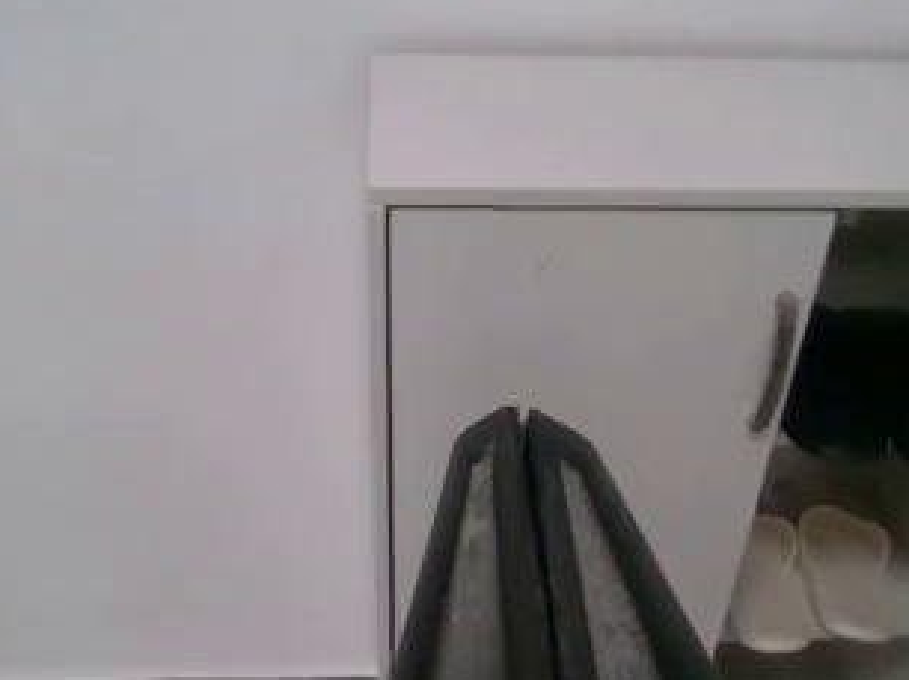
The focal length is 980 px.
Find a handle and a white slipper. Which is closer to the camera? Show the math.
Handle: pixel (785, 298), depth ≈ 49.9 cm
White slipper: pixel (845, 541), depth ≈ 81.4 cm
Compare the depths: 49.9 < 81.4
Answer: handle
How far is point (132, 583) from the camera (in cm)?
92.7
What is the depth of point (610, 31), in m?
0.66
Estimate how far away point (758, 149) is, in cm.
50.3
